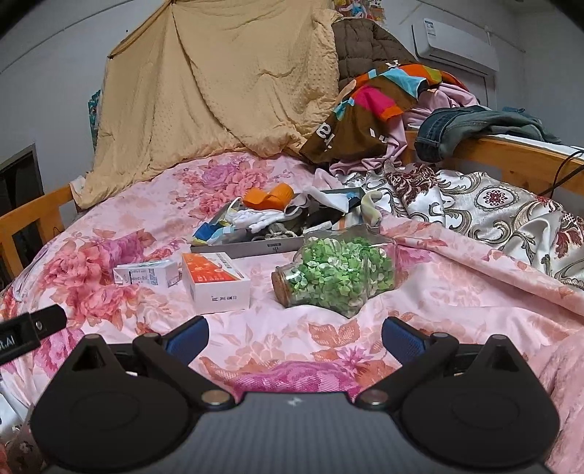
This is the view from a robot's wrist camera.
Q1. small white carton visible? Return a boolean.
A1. true

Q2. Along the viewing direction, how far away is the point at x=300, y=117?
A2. around 98.1 cm

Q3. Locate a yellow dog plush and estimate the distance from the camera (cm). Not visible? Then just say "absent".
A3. absent

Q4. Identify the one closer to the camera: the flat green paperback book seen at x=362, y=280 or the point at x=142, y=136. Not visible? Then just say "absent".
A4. absent

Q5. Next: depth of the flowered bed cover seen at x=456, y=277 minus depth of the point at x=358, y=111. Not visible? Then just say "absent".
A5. around -41.6 cm

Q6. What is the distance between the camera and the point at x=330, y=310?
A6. around 32.5 cm

